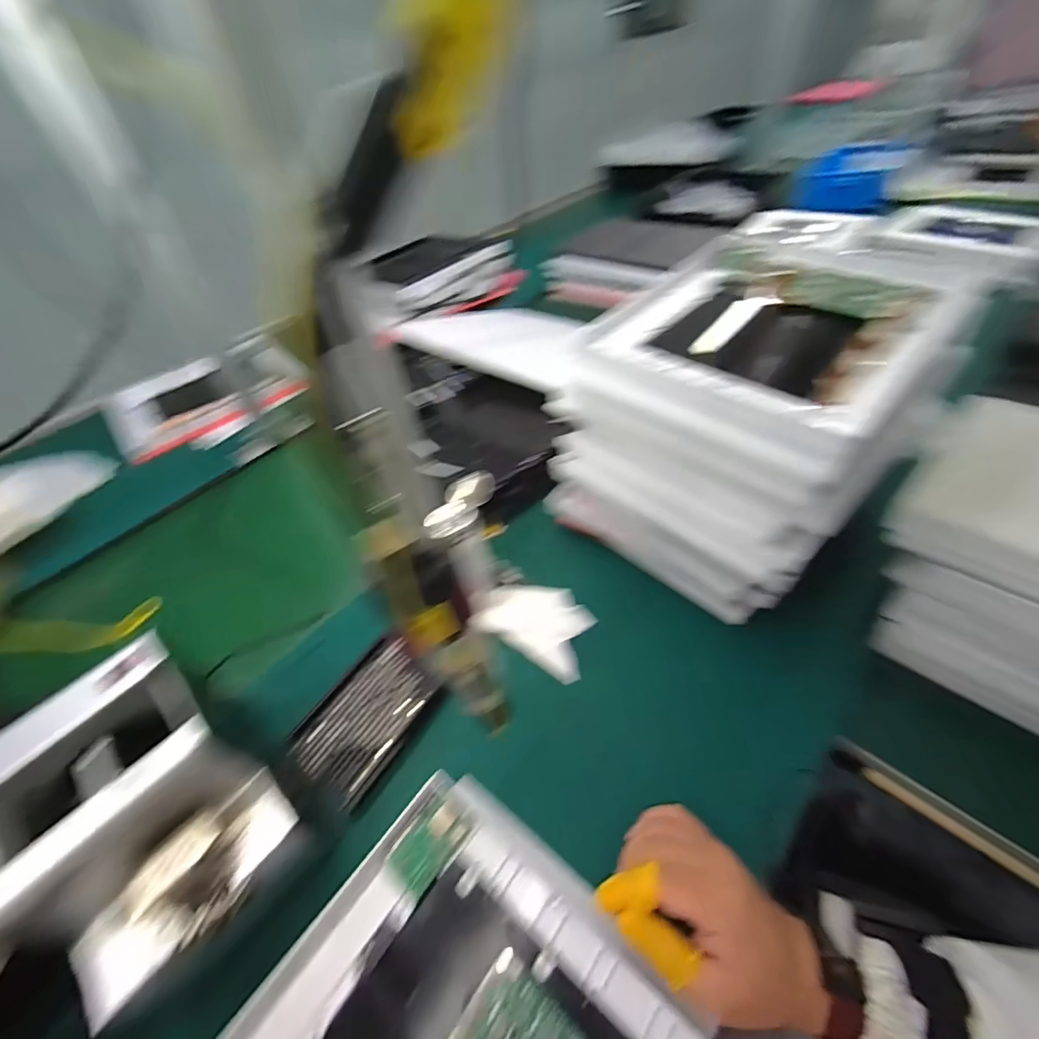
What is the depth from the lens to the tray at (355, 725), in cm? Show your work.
Opposite edges: (421, 668), (313, 782)
True size parallel to the image plane ~ 14.9 cm
Size in pixels = sqrt((421 - 313)**2 + (782 - 668)**2) = 157 px
Focal length ~ 450 px
Distance from the camera = focal length * true size / size in pixels = 450 * 14.9 / 157 = 42.7 cm
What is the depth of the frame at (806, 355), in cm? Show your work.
Opposite edges: (602, 318), (945, 392)
True size parallel to the image plane ~ 33.5 cm
Size in pixels = sqrt((945 - 602)**2 + (392 - 318)**2) = 351 px
Distance from the camera = focal length * true size / size in pixels = 450 * 33.5 / 351 = 42.9 cm
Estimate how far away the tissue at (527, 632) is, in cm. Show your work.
Opposite edges: (477, 612), (580, 677)
True size parallel to the image plane ~ 12.8 cm
Size in pixels = sqrt((580 - 477)**2 + (677 - 612)**2) = 122 px
Distance from the camera = focal length * true size / size in pixels = 450 * 12.8 / 122 = 47.2 cm
